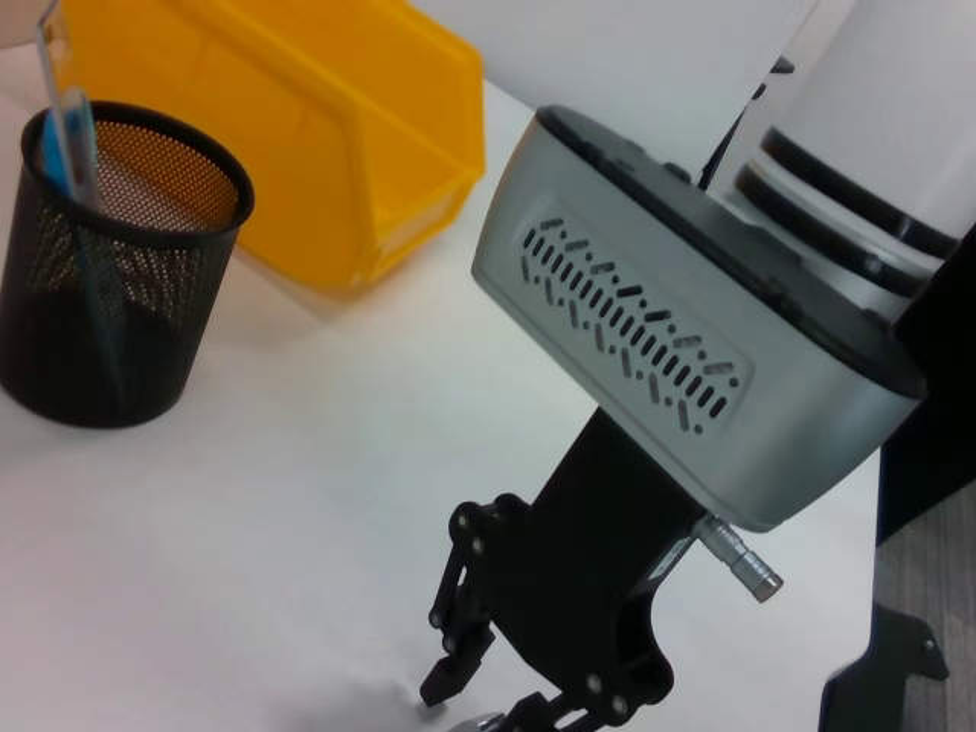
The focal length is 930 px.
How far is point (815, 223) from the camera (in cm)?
19.6
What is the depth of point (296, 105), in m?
0.443
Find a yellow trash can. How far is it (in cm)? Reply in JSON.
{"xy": [343, 102], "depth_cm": 42.9}
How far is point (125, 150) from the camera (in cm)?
38.1
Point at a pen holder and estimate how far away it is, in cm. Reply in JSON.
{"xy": [110, 288], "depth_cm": 34.1}
